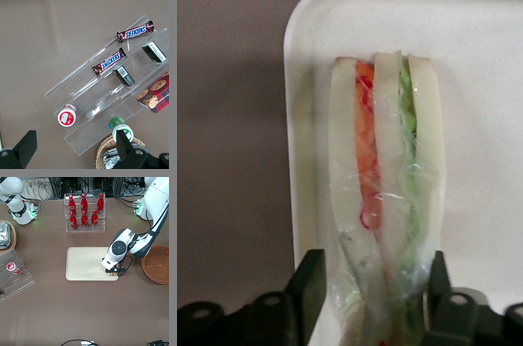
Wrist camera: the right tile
In the wrist cam view, is the sandwich @ 387,202 up or down from where the gripper points, and by how much?
a: 1.4 in down
b: 1.4 in up
b: 1.4 in up
How far is the sandwich @ 387,202 laterally from where the fingertips are? [inches]
0.2 in right
